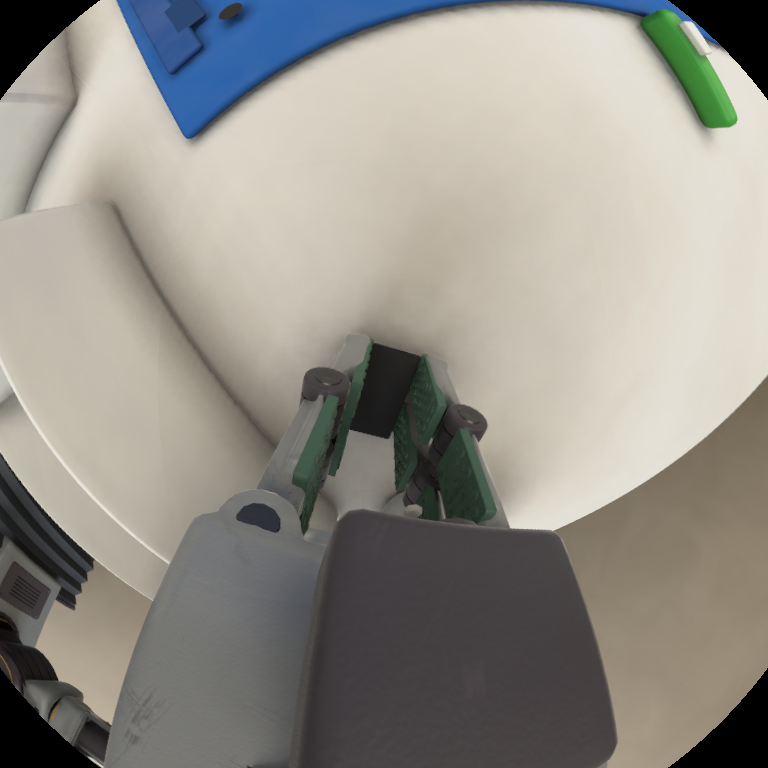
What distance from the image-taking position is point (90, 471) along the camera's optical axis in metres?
0.066

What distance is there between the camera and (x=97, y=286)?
0.290 ft

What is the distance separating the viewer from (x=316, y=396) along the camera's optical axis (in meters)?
0.087

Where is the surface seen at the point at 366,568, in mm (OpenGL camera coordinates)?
(-2, -16, -22)

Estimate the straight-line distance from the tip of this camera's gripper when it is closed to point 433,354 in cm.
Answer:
4.1

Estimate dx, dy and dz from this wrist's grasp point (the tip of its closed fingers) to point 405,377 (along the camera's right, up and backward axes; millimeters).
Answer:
(11, 14, -9)

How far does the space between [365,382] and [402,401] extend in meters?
0.022

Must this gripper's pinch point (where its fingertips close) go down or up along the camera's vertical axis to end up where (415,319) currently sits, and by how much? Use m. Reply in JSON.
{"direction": "up", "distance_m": 0.043}

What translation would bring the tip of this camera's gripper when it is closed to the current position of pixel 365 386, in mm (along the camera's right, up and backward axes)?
(-9, 10, -12)

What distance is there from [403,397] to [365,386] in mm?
21

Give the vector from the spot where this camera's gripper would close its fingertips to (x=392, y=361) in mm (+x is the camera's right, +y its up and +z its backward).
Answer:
(5, 22, -5)

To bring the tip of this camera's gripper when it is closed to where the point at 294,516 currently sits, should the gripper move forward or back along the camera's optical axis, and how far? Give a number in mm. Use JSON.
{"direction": "back", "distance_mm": 88}

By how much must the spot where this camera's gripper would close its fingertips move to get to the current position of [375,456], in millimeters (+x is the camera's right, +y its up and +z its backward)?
(-5, -38, -53)

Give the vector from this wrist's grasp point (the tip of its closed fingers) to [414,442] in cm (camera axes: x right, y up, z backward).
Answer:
(1.4, -1.5, 0.9)

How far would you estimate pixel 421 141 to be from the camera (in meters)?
0.098

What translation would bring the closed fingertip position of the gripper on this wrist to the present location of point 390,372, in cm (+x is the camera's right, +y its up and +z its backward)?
(0.4, 1.7, -0.8)

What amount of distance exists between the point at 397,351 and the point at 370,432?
5.2 cm

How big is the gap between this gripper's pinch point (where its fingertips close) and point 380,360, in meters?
0.023

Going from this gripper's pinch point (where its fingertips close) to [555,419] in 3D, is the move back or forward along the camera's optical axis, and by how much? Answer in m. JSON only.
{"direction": "forward", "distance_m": 0.035}

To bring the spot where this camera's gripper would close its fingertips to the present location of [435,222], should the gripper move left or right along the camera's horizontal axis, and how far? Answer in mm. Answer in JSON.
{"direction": "right", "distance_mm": 24}
